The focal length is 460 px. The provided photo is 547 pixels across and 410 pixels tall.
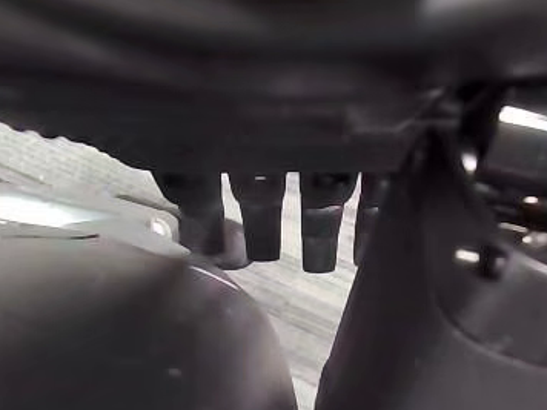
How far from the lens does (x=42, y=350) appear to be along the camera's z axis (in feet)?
0.241

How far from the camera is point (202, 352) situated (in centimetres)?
9.4

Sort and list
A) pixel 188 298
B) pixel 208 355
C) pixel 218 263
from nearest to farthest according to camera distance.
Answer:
pixel 208 355 < pixel 188 298 < pixel 218 263

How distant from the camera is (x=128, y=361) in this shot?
81 millimetres

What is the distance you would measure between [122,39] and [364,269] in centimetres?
4.5

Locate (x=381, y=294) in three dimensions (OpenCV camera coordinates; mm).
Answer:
(15, 13, 63)

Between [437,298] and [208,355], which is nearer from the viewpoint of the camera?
[437,298]

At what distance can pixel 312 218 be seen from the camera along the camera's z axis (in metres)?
0.147

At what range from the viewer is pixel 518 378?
4.7cm

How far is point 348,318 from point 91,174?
1.908 ft

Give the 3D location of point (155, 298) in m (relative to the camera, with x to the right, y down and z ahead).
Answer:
(-0.029, 0.023, 0.114)

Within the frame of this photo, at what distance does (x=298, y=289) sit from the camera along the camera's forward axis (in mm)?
644

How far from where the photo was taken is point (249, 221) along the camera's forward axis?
0.154m

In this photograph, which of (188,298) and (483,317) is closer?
(483,317)

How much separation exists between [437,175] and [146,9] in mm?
36

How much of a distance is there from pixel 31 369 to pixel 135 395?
0.016 m

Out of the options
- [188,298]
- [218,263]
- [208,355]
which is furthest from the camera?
[218,263]

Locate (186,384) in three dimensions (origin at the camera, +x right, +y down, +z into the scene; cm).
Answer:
(-1.6, 3.2, 8.1)

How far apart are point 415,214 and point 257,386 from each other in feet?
0.172

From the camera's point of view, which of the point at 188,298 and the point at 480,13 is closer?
the point at 480,13

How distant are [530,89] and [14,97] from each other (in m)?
0.062

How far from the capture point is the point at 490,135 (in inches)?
1.93

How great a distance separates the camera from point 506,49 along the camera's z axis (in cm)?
4.7
